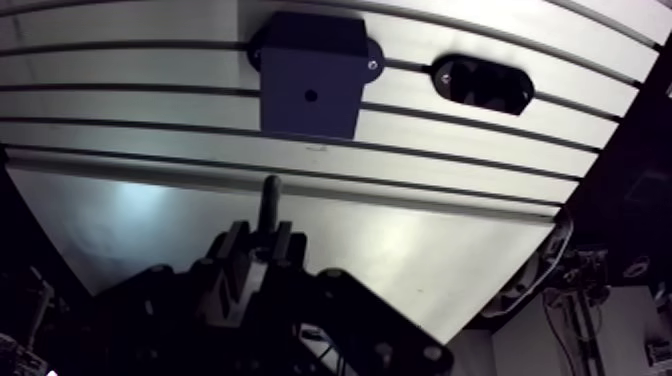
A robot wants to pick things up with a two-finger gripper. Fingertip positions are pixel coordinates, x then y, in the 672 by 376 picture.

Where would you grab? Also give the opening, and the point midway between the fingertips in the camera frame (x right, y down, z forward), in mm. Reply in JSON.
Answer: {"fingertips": [[477, 109], [495, 51]], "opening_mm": 65, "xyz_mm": [140, -106, 317]}

